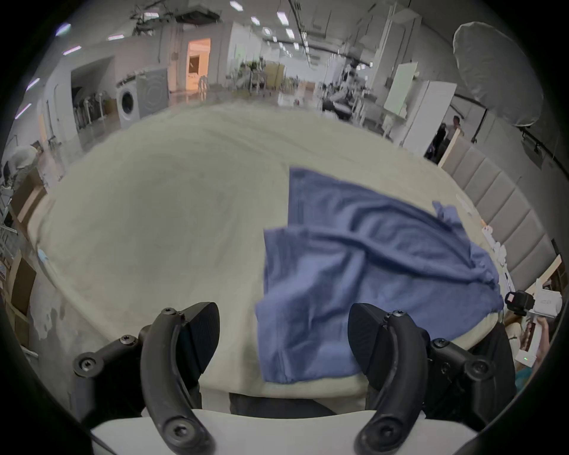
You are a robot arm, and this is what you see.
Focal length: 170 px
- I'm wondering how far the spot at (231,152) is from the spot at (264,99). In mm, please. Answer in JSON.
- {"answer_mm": 4765}
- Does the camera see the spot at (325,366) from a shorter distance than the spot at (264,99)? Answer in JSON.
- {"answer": true}
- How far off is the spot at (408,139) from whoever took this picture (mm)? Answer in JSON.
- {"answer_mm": 2465}
